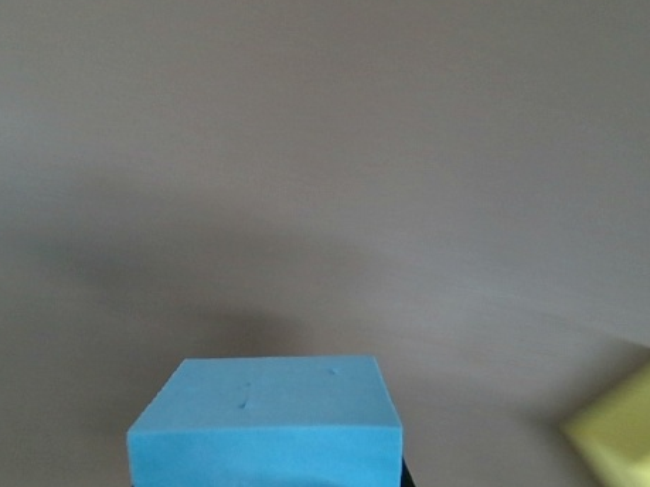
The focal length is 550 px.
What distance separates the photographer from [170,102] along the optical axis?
26.0 cm

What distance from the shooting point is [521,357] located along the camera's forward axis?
0.253 m

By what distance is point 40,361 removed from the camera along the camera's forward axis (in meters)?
0.252

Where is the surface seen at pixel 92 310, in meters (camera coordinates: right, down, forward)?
(-0.110, 0.032, 0.254)

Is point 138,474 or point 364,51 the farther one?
point 364,51

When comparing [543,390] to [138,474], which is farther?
[543,390]

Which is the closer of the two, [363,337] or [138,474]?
[138,474]

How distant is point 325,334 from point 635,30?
0.203 meters

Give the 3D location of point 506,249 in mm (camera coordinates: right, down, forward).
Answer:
(84, 3, 256)

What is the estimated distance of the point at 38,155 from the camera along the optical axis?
0.258m

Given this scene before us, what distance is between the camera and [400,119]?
26.0 cm

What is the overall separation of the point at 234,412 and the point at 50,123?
0.647 ft

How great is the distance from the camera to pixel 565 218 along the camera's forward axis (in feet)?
0.844

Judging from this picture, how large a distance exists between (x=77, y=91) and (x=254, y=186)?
0.096 m

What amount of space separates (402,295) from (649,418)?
0.112 metres

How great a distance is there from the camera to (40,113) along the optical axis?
260mm

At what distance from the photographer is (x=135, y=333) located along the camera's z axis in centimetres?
25.3
